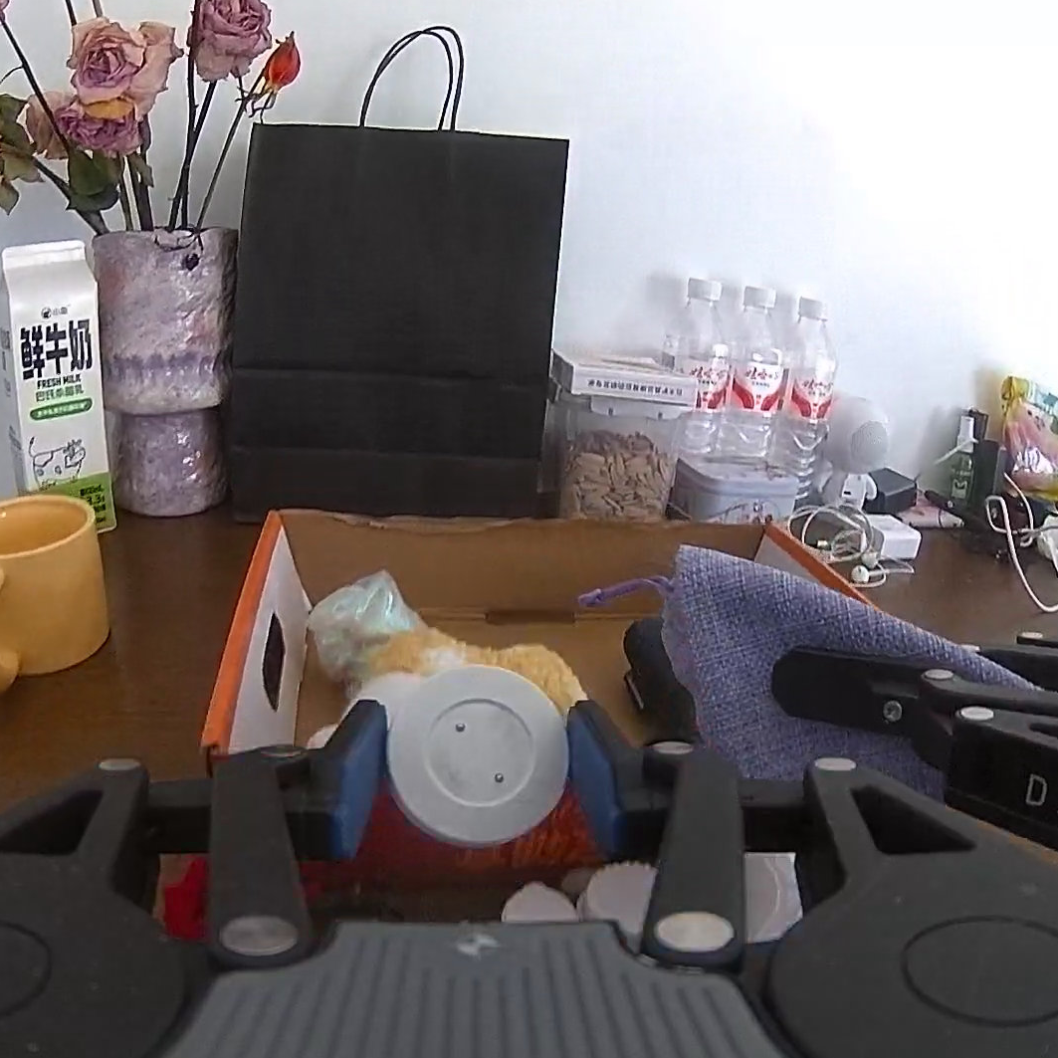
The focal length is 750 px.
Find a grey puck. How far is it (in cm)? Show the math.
Location: (479, 756)
Endpoints: (478, 665), (478, 848)
Apparent size = 848 - 665 = 183 px
Actual size ≈ 3.7 cm
Distance from the camera = focal length * actual size / apparent size = 750 * 3.7 / 183 = 15.2 cm
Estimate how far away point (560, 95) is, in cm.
59.6
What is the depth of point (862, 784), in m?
0.087
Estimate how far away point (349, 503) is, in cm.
60.2
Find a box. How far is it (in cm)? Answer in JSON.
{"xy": [245, 667], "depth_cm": 28.6}
